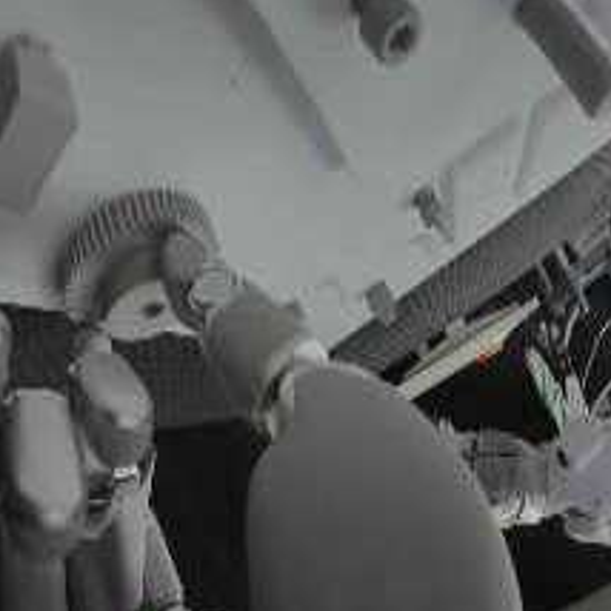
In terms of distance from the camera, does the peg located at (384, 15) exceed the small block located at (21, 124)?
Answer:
Yes.
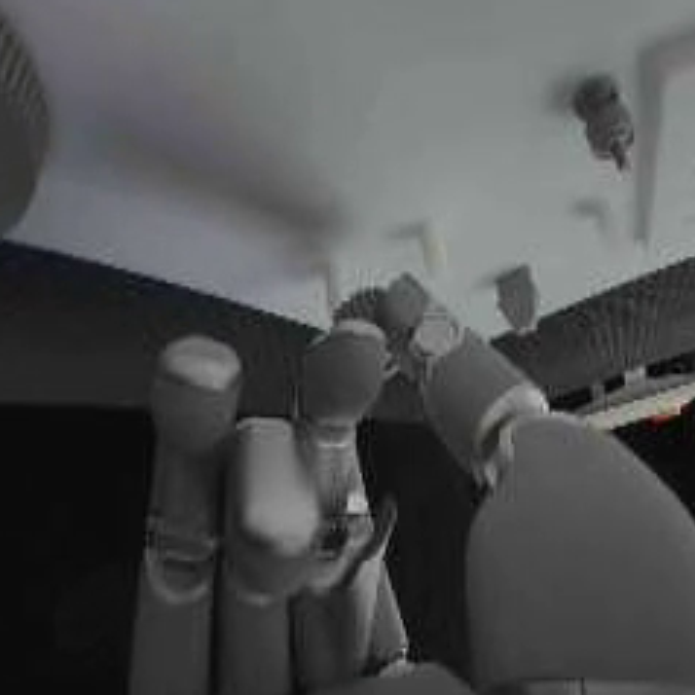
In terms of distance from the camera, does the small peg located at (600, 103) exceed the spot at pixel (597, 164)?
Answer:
No.
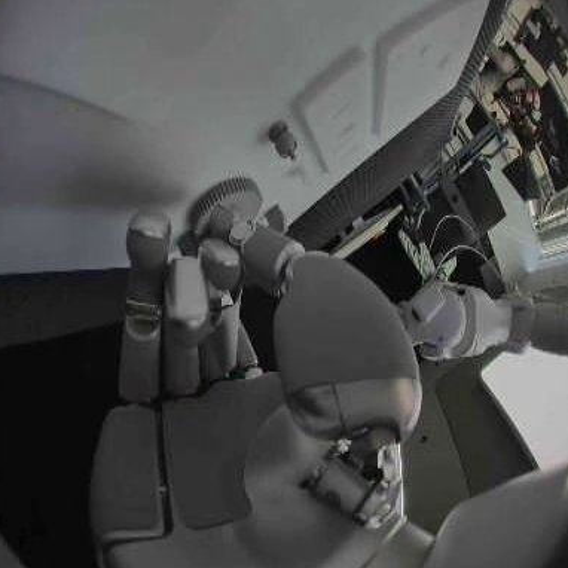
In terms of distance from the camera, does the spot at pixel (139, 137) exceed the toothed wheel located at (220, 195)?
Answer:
No.
